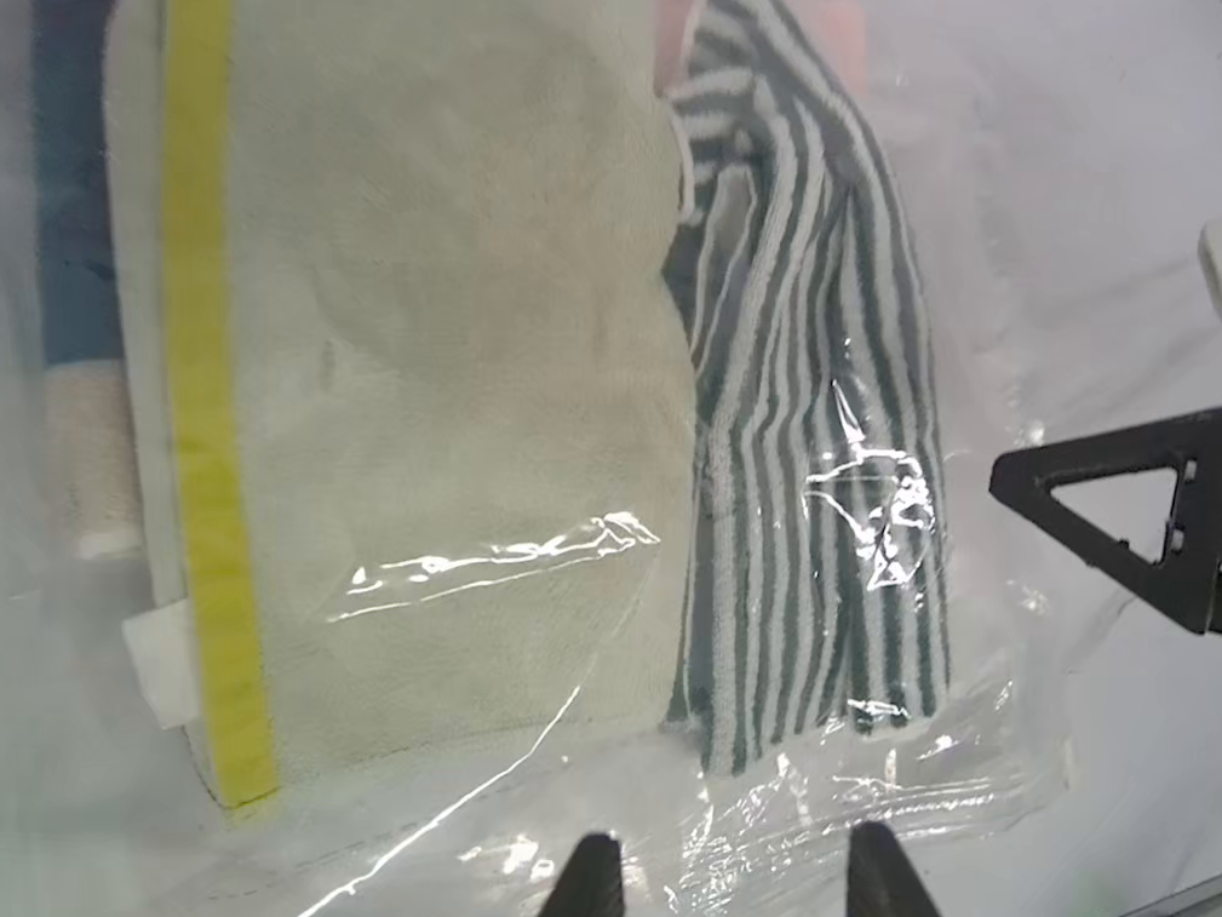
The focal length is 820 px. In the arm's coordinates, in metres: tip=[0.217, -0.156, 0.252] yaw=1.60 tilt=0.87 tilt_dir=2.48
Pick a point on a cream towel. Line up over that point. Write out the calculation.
Cream towel: at (393, 69)
Spot straight below the gripper: (291, 650)
Gap right in the picture ≈ 0.007 m
Gap up in the picture ≈ 0.174 m
Picture right, in the arm's axes = (cos(yaw), sin(yaw)) = (cos(1.60), sin(1.60)) = (-0.029, 1.000)
Picture up, in the arm's axes = (-sin(yaw), cos(yaw)) = (-1.000, -0.029)
Move = gap right × picture right + gap up × picture up = 0.007 × (-0.029, 1.000) + 0.174 × (-1.000, -0.029) = (-0.174, 0.002) m
Target = tip + move = (0.217, -0.156) + (-0.174, 0.002) = (0.043, -0.154) m
Distance to move = √((-0.174)² + 0.002²) = 0.174 m
Already lined up (within 0.02 m)? 0.174 ≥ 0.02, so no
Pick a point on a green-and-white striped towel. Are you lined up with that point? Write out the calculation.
Green-and-white striped towel: at (789, 270)
Spot straight below the gripper: (291, 650)
Gap right in the picture ≈ 0.201 m
Gap up in the picture ≈ 0.151 m
Picture right, in the arm's axes = (cos(yaw), sin(yaw)) = (cos(1.60), sin(1.60)) = (-0.029, 1.000)
Picture up, in the arm's axes = (-sin(yaw), cos(yaw)) = (-1.000, -0.029)
Move = gap right × picture right + gap up × picture up = 0.201 × (-0.029, 1.000) + 0.151 × (-1.000, -0.029) = (-0.157, 0.197) m
Target = tip + move = (0.217, -0.156) + (-0.157, 0.197) = (0.060, 0.041) m
Distance to move = √((-0.157)² + 0.197²) = 0.252 m
Lined up (within 0.02 m)? 0.252 ≥ 0.02, so no
